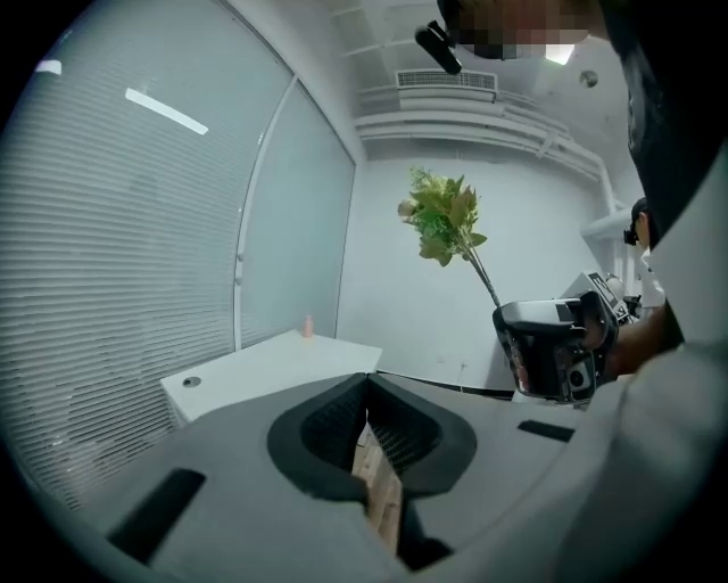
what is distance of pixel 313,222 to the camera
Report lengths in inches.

about 45.9in

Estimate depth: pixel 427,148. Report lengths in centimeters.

about 159.0cm

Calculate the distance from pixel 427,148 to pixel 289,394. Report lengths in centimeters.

about 239.3cm

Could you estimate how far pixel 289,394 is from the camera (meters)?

about 0.075m

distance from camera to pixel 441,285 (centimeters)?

about 161.0cm

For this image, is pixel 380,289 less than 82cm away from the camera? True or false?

false

